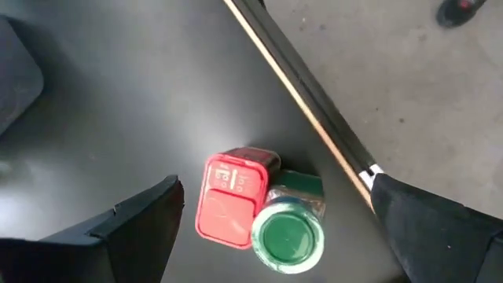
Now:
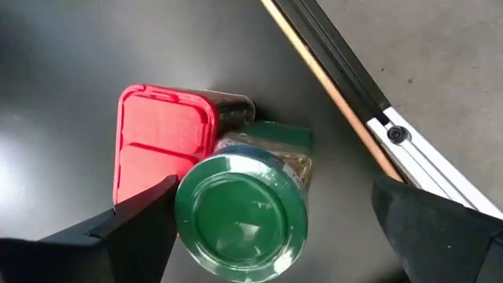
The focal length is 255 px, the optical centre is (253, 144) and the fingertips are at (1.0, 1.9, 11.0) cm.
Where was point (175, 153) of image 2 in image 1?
[243, 197]
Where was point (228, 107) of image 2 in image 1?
[270, 164]
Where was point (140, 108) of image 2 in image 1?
[220, 169]
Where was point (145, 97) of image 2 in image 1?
[224, 162]
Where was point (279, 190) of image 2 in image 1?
[310, 221]
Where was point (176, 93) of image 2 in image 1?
[244, 161]
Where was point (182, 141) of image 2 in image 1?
[247, 190]
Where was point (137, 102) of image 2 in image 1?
[218, 165]
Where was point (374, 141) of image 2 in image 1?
[364, 187]
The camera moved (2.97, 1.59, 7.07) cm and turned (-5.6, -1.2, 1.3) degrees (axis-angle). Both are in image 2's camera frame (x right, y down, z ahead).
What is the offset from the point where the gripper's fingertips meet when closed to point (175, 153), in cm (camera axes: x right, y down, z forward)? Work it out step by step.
Match in image 1: (243, 197)
Lens distortion: small
Corrected for the turn = (243, 197) rotated by (5.6, 1.2, -1.3) degrees = (249, 172)
Parallax in x = 249 − 175 = 74 px
Pixels from centre = 249 − 253 = -4 px
Depth = (focal length × move right − pixels from centre × move ahead) ÷ parallax = (255 × 2.97 − (-4) × 7.07) ÷ 74 = (757.35 − (-28.28)) ÷ 74 = 785.63 ÷ 74 = 10.6 cm
Right of the camera = (x − centre x) × depth ÷ focal length = (175 − 253) × 10.6 ÷ 255 = -3.2 cm
Down from the camera = (y − centre y) × depth ÷ focal length = (153 − 144) × 10.6 ÷ 255 = 0.4 cm
From the fingertips = (right, down, depth) − fingertips = (-3.2, 0.4, 10.6) − (1.0, 1.9, 11.0) = (-4.2, -1.5, -0.4) cm
Between the fingers? maybe
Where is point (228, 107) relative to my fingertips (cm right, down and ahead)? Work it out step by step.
Match in image 1: (270, 164)
Lens distortion: small
Corrected for the turn = (270, 164) rotated by (5.6, 1.2, -1.3) degrees = (275, 139)
Parallax in x = 275 − 228 = 47 px
Pixels from centre = 275 − 253 = 22 px
Depth = (focal length × move right − pixels from centre × move ahead) ÷ parallax = (255 × 2.97 − 22 × 7.07) ÷ 47 = (757.35 − 155.54) ÷ 47 = 601.81 ÷ 47 = 12.8 cm
Right of the camera = (x − centre x) × depth ÷ focal length = (228 − 253) × 12.8 ÷ 255 = -1.3 cm
Down from the camera = (y − centre y) × depth ÷ focal length = (107 − 144) × 12.8 ÷ 255 = -1.9 cm
From the fingertips = (right, down, depth) − fingertips = (-1.3, -1.9, 12.8) − (1.0, 1.9, 11.0) = (-2.3, -3.8, 1.8) cm
Between the fingers? no
